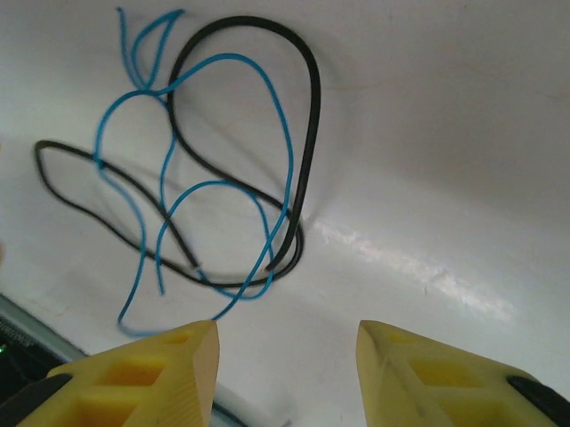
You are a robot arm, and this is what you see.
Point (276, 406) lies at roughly 202 mm from the camera.
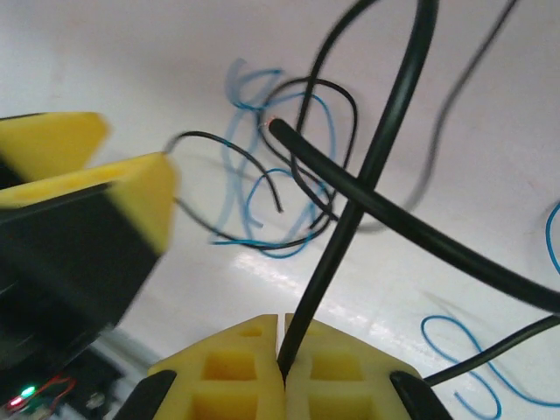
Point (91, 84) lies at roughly 295 mm from the camera.
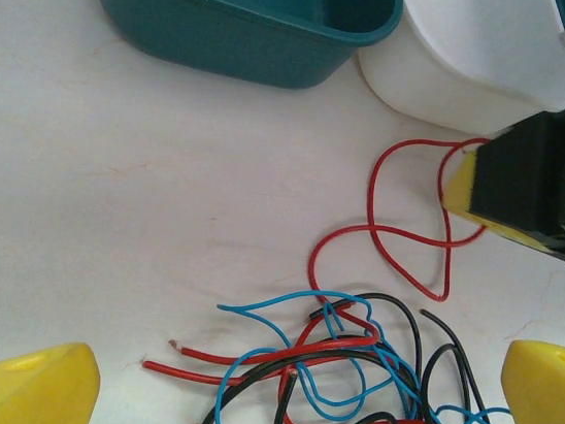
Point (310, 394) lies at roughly 198 mm from the camera.
